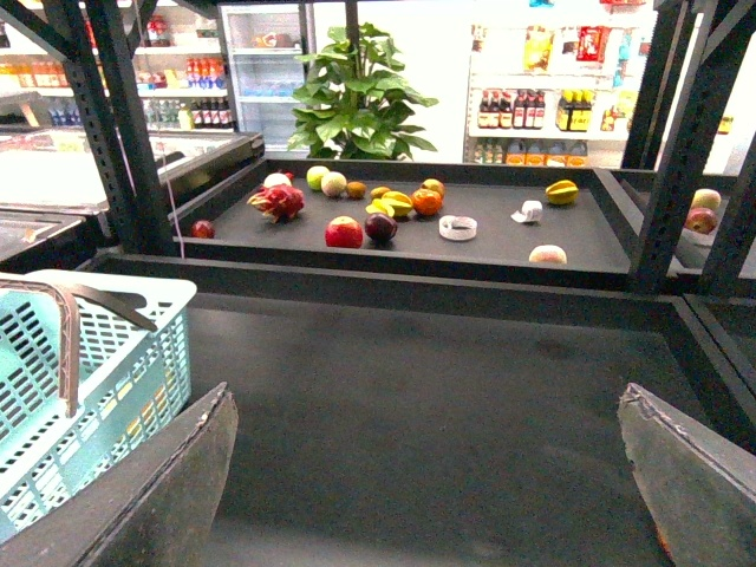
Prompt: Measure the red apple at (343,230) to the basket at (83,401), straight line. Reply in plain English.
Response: Taking depth into account, the red apple at (343,230) and the basket at (83,401) are 29.5 inches apart.

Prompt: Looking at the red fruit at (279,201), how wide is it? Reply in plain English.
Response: A gripper closing on the red fruit at (279,201) needs an opening of about 4.3 inches.

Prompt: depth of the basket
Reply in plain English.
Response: The camera sees the basket at a depth of 16.7 inches.

